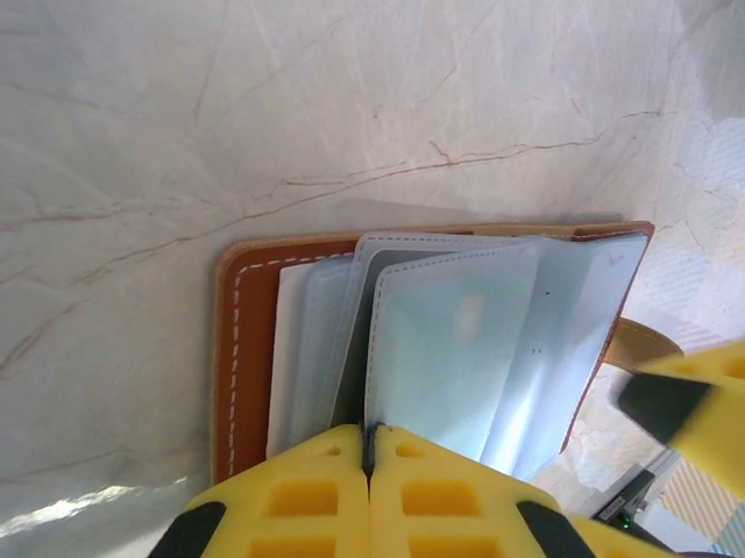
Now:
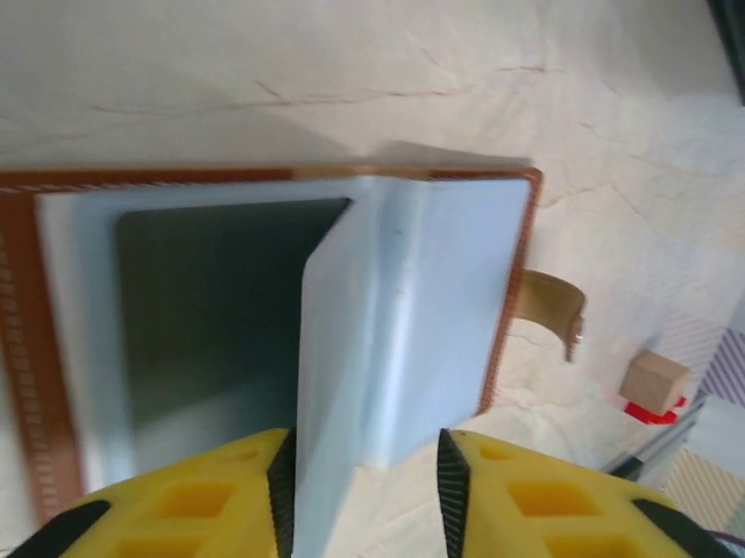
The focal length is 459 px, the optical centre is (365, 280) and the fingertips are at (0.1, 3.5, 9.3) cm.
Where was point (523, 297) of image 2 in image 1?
[612, 343]
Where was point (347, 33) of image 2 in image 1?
[515, 86]
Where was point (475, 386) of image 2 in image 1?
[559, 430]
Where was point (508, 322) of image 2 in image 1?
[597, 368]
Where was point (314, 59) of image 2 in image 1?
[483, 116]
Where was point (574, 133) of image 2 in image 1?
[669, 173]
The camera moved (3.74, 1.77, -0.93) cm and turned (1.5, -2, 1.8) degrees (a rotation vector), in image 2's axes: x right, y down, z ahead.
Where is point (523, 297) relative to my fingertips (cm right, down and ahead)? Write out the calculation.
Match in image 1: (612, 343)
Lens distortion: small
With the camera's turn undone = (612, 343) rotated by (-1.5, 2, -1.8) degrees = (636, 348)
Parallax in x = 636 - 523 = 113 px
Pixels from centre = 636 - 365 = 271 px
Depth = (focal length × move right - pixels from centre × move ahead) / parallax = (459 × 3.74 - 271 × (-0.93)) / 113 = (1716.66 - (-252.03)) / 113 = 1968.69 / 113 = 17.4 cm
Right of the camera = (x - centre x) × depth / focal length = (523 - 365) × 17.4 / 459 = 6.0 cm
Down from the camera = (y - centre y) × depth / focal length = (297 - 280) × 17.4 / 459 = 0.6 cm
From the fingertips = (right, down, depth) - fingertips = (6.0, 0.6, 17.4) - (0.1, 3.5, 9.3) = (5.9, -2.9, 8.1) cm
Would closing now pinch that exact spot? no
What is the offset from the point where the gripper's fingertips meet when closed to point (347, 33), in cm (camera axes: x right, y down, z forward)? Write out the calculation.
Match in image 1: (515, 86)
Lens distortion: small
With the camera's turn undone = (515, 86) rotated by (-1.5, 2, -1.8) degrees = (525, 93)
Parallax in x = 525 - 347 = 178 px
Pixels from centre = 525 - 365 = 160 px
Depth = (focal length × move right - pixels from centre × move ahead) / parallax = (459 × 3.74 - 160 × (-0.93)) / 178 = (1716.66 - (-148.8)) / 178 = 1865.46 / 178 = 10.5 cm
Right of the camera = (x - centre x) × depth / focal length = (347 - 365) × 10.5 / 459 = -0.4 cm
Down from the camera = (y - centre y) × depth / focal length = (33 - 280) × 10.5 / 459 = -5.7 cm
From the fingertips = (right, down, depth) - fingertips = (-0.4, -5.7, 10.5) - (0.1, 3.5, 9.3) = (-0.5, -9.2, 1.2) cm
Would closing now pinch that exact spot? no
